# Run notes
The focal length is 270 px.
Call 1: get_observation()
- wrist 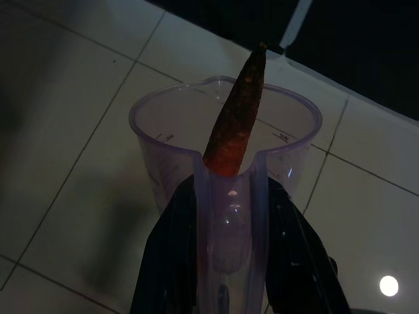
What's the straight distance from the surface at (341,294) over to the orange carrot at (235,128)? 6.9 cm.
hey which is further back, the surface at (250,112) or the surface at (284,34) The surface at (284,34).
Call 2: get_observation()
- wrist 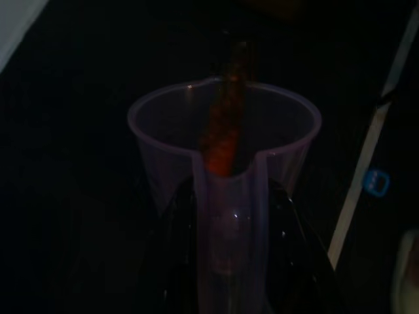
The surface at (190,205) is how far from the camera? 7.8 cm.
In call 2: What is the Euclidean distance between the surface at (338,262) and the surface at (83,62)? 62.5 cm.
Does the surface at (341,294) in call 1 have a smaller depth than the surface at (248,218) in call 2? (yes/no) Yes.
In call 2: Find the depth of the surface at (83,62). 50.7 cm.
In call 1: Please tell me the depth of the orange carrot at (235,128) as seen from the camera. 11.0 cm.
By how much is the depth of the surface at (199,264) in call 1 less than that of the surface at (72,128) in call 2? 40.2 cm.
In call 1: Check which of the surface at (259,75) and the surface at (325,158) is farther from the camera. The surface at (325,158).
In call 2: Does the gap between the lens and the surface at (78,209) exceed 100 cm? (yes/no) No.
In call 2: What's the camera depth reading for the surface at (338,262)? 51.5 cm.
